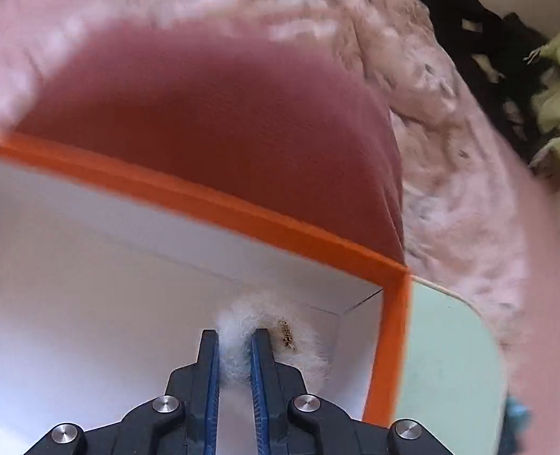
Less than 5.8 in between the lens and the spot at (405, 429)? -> yes
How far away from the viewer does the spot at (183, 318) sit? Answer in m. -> Estimated at 0.150 m.
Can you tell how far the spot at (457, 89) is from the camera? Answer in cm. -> Its depth is about 60.4 cm.
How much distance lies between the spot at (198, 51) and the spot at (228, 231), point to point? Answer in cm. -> Close to 14.0 cm.
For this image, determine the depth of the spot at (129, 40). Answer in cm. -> 20.4 cm, roughly.
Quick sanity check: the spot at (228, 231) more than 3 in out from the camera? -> yes
